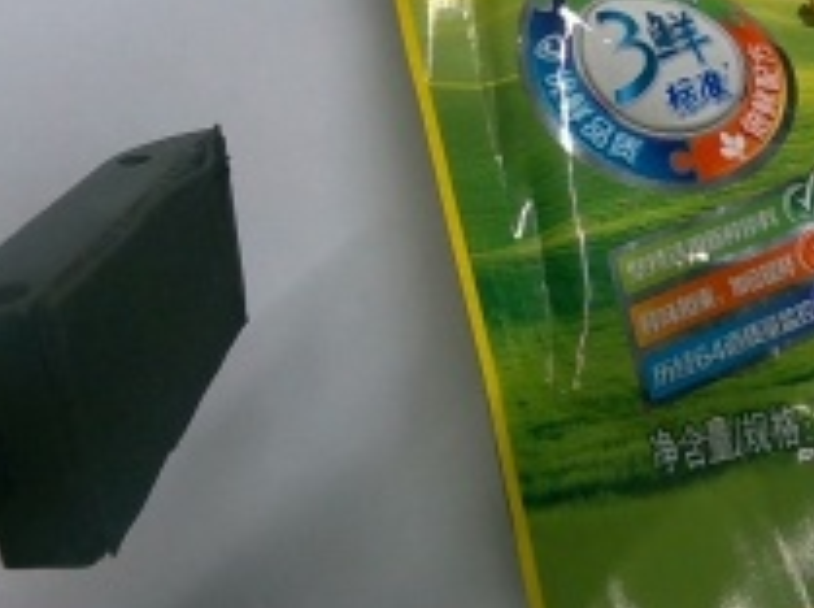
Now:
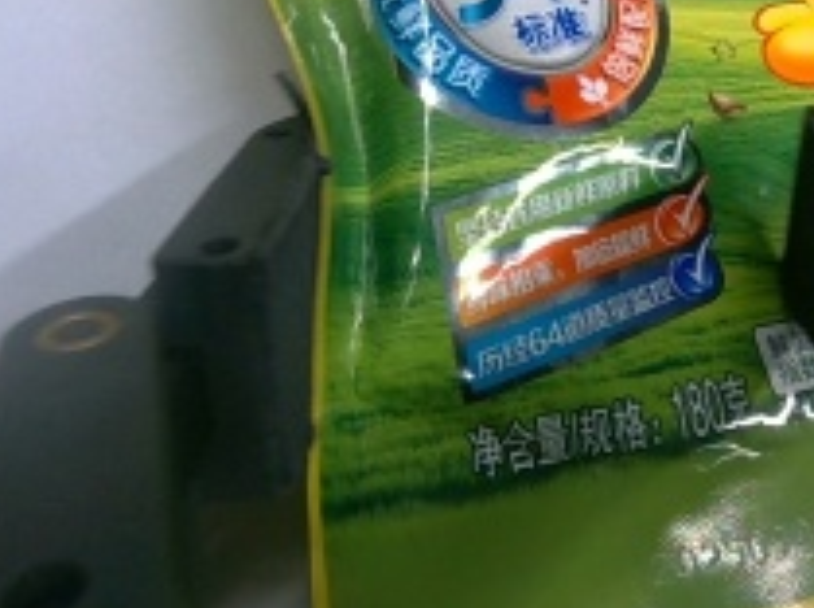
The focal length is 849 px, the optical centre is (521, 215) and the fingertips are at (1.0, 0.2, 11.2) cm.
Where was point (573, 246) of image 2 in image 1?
[728, 277]
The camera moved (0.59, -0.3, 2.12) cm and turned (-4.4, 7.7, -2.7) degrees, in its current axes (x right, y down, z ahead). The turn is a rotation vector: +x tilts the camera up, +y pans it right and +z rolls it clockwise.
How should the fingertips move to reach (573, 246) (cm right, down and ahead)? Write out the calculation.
Same point in image 1: (728, 277)
Lens distortion: small
With the camera's turn undone = (728, 277) rotated by (4.4, -7.7, 2.7) degrees = (608, 218)
Disparity in x = 608 - 573 = 35 px
Pixels from centre = 608 - 521 = 87 px
Depth = (focal length * move right - pixels from centre * move ahead) / disparity = (849 * 0.59 - 87 * 2.12) / 35 = (500.91 - 184.44) / 35 = 316.47 / 35 = 9.0 cm
Right of the camera = (x - centre x) * depth / focal length = (573 - 521) * 9.0 / 849 = 0.6 cm
Down from the camera = (y - centre y) * depth / focal length = (246 - 215) * 9.0 / 849 = 0.3 cm
Offset = (right, down, depth) - fingertips = (0.6, 0.3, 9.0) - (1.0, 0.2, 11.2) = (-0.4, 0.1, -2.2) cm
Is that point where the fingertips would close? yes
